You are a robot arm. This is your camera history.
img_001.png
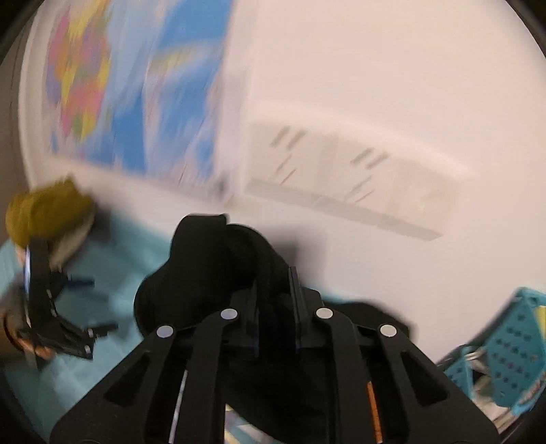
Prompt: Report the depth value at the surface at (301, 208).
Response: 244 mm.

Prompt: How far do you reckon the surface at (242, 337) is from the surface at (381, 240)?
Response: 215 mm.

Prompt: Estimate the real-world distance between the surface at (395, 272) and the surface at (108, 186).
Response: 553 mm.

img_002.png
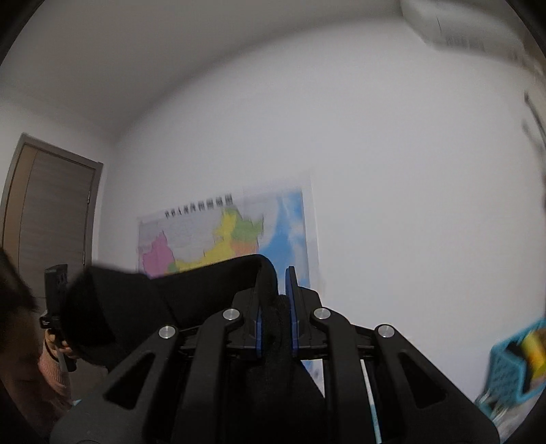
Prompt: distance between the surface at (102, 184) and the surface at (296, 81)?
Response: 1656 mm.

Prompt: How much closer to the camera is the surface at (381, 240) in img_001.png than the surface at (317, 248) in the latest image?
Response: 351 mm.

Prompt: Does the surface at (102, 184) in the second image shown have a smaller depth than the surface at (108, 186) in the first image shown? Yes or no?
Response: No.

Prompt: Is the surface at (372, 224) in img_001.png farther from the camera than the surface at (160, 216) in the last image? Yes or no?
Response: No.

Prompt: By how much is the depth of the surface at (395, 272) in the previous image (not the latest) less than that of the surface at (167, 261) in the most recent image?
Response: 579 mm.

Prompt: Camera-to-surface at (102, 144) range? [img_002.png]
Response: 1321 mm.

